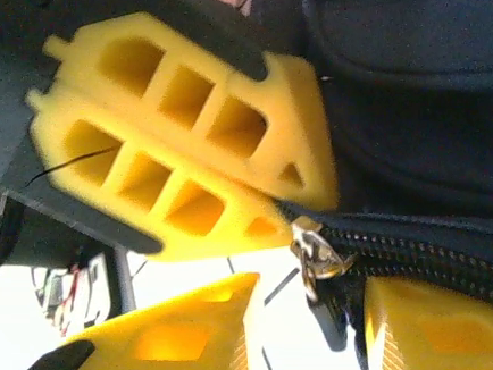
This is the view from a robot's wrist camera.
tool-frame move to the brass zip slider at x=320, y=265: right by 0.00 meters, up by 0.01 meters, back by 0.00 meters
